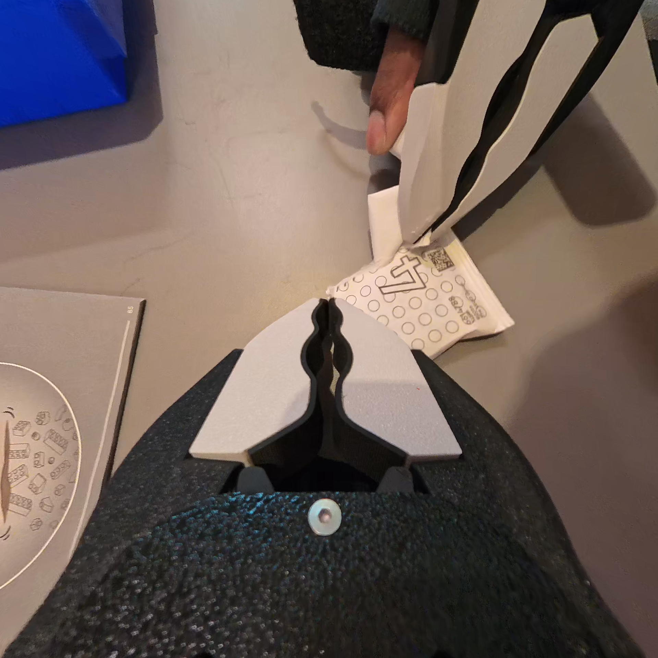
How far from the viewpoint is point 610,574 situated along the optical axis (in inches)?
4.73

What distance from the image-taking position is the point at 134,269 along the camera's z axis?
0.500 ft

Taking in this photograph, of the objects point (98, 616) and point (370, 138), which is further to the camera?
point (370, 138)

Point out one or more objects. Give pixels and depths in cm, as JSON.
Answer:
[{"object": "blue box", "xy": [60, 57], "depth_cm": 13.9}, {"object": "grey counter", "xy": [231, 178], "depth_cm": 16.0}, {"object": "white paper bag", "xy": [423, 302], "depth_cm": 13.2}, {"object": "grey booklet", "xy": [64, 409], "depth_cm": 13.9}]

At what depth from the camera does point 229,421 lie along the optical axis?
7.0 centimetres

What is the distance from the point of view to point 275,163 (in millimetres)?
161

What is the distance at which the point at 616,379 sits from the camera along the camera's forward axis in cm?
13.4

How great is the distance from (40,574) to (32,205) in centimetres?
19.1

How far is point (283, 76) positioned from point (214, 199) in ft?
0.297

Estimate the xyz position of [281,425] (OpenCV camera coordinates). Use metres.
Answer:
(-0.012, 0.024, 0.069)

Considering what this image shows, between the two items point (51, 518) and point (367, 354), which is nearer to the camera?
point (367, 354)

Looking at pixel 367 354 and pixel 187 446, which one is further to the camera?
pixel 367 354

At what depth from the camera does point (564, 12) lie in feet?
0.332

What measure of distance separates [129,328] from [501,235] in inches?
8.00

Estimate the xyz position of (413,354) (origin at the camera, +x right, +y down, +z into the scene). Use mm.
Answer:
(28, 9, 93)

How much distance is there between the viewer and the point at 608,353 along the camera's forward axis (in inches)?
5.35

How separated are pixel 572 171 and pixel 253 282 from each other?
186 millimetres

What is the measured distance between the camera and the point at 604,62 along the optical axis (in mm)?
109
